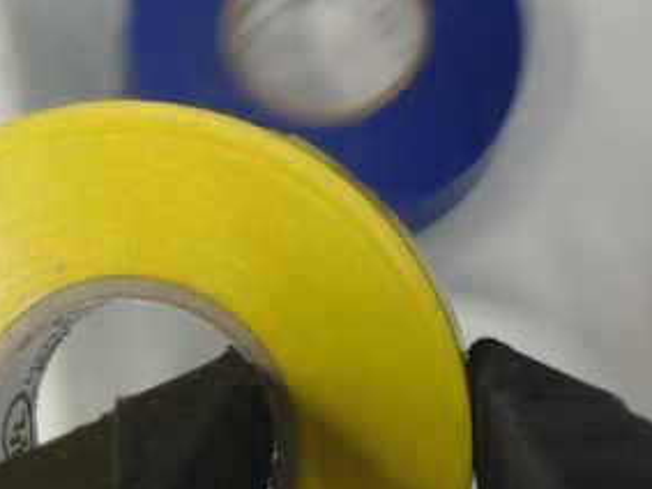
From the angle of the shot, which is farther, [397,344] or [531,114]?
[531,114]

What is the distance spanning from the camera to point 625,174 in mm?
290

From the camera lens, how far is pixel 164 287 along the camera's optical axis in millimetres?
135

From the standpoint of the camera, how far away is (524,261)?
28.3 cm

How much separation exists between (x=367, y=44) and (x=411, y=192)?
0.108ft

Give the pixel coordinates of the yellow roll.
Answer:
(134, 370)

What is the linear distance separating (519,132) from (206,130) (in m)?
0.167

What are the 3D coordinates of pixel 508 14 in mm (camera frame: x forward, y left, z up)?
(279, -34, 42)

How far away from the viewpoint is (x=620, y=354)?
278 mm

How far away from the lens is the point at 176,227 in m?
0.134

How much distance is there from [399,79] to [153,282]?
0.147 metres

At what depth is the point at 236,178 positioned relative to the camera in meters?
0.133

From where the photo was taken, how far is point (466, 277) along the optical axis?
0.282 metres

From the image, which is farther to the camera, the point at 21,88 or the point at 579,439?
the point at 21,88

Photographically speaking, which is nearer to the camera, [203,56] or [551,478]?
[551,478]

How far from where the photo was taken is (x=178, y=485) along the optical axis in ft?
0.347

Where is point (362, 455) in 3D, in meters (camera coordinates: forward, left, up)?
(0.134, -0.003, -0.019)

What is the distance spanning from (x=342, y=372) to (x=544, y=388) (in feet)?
0.059
